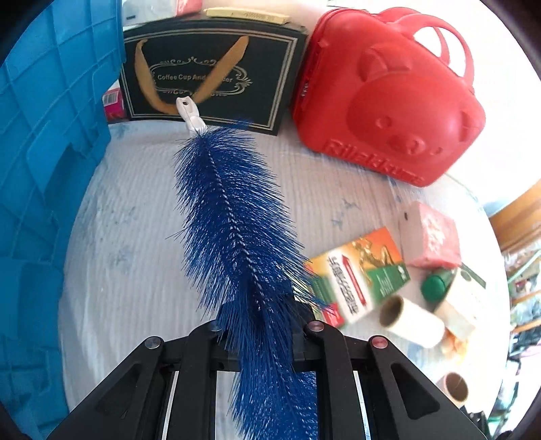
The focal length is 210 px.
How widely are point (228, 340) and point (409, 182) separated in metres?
0.389

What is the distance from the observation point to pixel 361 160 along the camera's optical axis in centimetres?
29.0

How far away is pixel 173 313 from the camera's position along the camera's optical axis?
0.187 m

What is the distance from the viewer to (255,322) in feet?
0.261

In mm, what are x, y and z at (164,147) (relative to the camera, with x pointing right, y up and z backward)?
(-154, 126, -270)

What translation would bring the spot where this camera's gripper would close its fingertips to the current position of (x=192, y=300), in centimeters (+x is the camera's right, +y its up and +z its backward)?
(-7.6, -3.7, -6.6)

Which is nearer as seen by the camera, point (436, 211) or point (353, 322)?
point (353, 322)

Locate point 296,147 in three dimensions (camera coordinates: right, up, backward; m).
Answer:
(0.047, 0.135, -0.314)

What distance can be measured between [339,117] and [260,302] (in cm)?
24.4

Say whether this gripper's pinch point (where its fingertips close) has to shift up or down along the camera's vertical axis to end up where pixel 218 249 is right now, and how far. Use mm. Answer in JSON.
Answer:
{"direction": "up", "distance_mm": 26}

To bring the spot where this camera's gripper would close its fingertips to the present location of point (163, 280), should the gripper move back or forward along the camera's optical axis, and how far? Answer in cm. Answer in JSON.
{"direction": "forward", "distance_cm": 6.8}

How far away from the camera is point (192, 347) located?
0.064 m

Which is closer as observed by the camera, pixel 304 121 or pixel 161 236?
pixel 161 236

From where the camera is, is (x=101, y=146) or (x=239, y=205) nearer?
(x=239, y=205)

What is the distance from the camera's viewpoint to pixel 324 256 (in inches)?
8.76

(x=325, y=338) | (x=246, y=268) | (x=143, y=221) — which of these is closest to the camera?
(x=325, y=338)

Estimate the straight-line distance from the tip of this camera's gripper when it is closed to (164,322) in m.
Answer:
0.131

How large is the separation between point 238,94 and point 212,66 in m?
0.059

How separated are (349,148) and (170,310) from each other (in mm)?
308

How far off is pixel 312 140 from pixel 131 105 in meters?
0.307

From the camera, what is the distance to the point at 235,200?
0.347 feet

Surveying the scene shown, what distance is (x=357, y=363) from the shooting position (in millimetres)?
63

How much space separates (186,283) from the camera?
0.663 feet

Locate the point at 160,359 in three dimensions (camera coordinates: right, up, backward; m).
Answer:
(-0.039, -0.047, -0.058)

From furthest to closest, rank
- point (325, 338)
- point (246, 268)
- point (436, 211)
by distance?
point (436, 211) → point (246, 268) → point (325, 338)

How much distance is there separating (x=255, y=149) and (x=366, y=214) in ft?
0.630

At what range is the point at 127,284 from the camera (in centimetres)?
18.7
